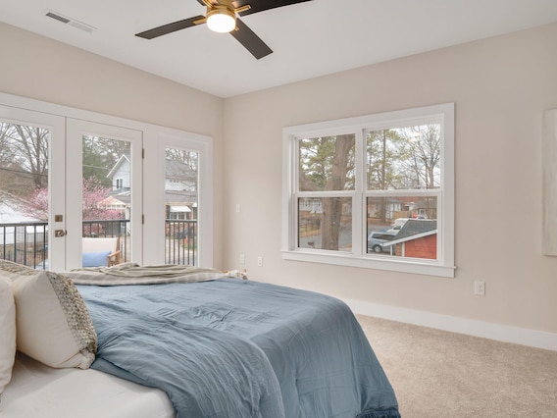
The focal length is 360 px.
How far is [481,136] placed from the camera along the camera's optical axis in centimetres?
320

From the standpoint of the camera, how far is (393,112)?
142 inches

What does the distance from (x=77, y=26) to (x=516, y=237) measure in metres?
4.13

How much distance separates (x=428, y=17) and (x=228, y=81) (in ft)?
7.65

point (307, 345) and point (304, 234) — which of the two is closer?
point (307, 345)

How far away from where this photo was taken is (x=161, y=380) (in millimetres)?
1061

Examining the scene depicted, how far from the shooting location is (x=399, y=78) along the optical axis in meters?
3.60

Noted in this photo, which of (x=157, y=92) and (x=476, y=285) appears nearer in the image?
(x=476, y=285)

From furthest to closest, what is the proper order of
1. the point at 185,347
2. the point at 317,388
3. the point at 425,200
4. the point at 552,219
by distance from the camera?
the point at 425,200
the point at 552,219
the point at 317,388
the point at 185,347

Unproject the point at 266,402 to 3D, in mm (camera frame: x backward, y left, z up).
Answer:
(-1194, 41, -650)

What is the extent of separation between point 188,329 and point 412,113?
305 cm

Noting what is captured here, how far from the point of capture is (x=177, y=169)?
4413mm

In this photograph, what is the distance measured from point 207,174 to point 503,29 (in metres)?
3.52

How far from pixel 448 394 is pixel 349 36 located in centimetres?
286

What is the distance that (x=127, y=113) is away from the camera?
383 cm

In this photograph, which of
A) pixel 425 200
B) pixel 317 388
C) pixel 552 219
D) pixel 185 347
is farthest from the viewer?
pixel 425 200

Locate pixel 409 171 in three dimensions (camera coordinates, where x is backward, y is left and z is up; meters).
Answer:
(-3.65, -1.35, 0.39)

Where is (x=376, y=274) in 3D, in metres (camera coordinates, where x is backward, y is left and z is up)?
(-3.77, -1.04, -0.69)

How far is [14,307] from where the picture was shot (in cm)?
114

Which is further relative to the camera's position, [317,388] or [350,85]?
[350,85]

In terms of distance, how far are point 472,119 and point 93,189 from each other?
3.70 metres

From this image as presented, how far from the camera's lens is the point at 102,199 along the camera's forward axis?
3664 mm

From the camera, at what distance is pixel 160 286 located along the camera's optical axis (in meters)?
2.29
